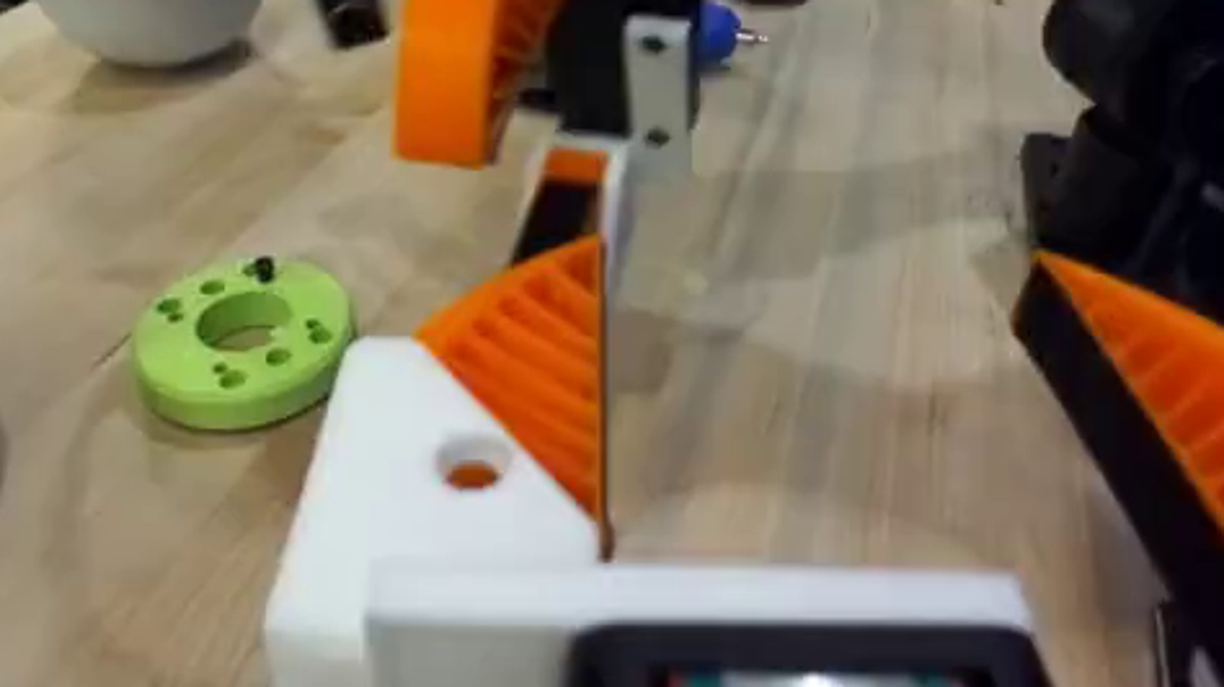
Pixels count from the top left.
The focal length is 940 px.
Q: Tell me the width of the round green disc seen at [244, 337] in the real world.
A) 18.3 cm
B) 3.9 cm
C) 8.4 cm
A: C) 8.4 cm
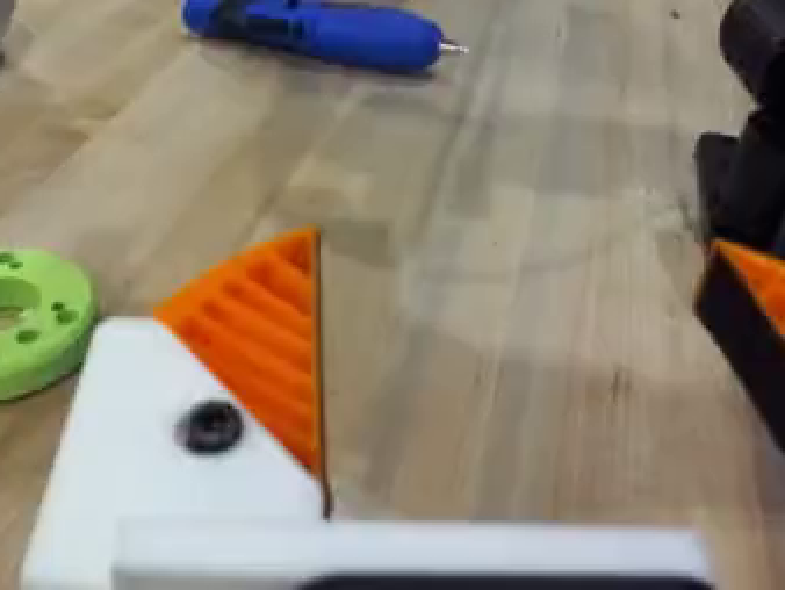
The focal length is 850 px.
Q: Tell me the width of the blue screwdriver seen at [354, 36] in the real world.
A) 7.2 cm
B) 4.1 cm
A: B) 4.1 cm
